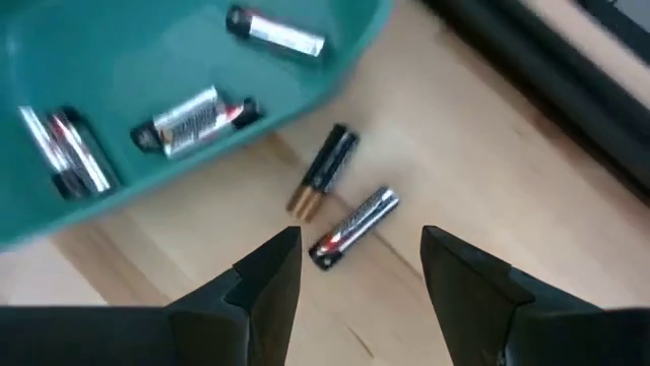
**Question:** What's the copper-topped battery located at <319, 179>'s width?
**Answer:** 1.4 centimeters

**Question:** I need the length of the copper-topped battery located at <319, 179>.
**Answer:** 4.8 centimeters

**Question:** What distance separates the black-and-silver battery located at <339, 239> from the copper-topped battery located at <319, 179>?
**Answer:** 2.9 centimeters

